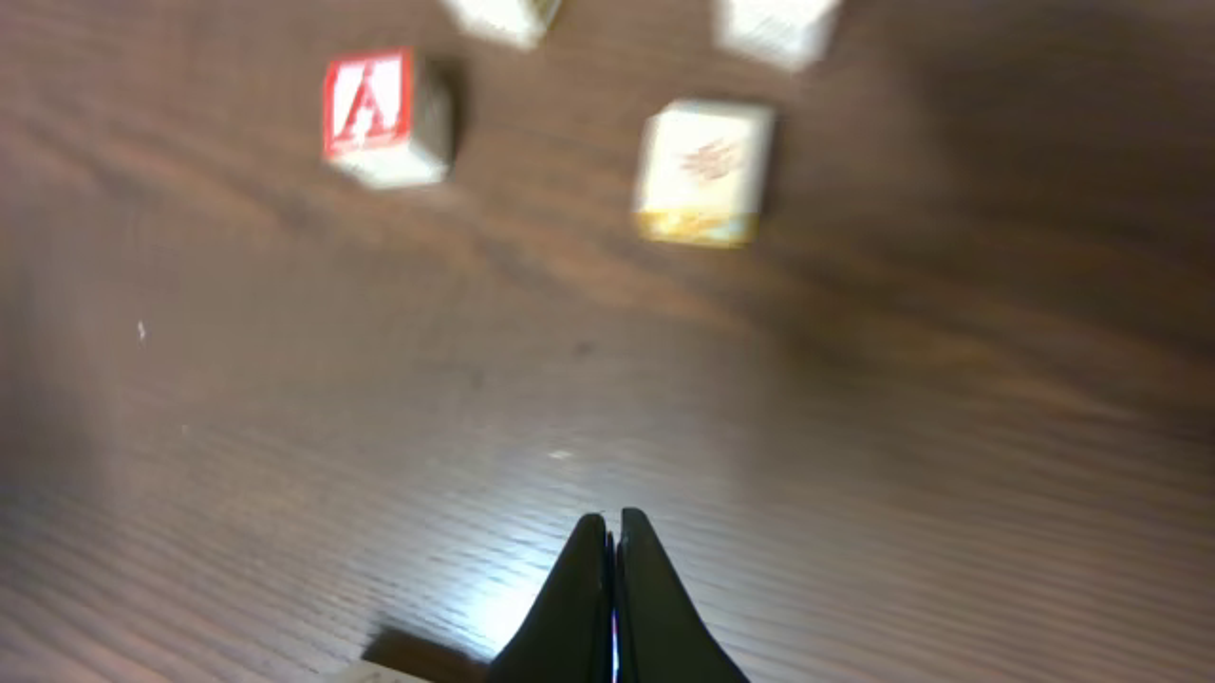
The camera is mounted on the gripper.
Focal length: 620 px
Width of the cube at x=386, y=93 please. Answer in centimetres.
4.2
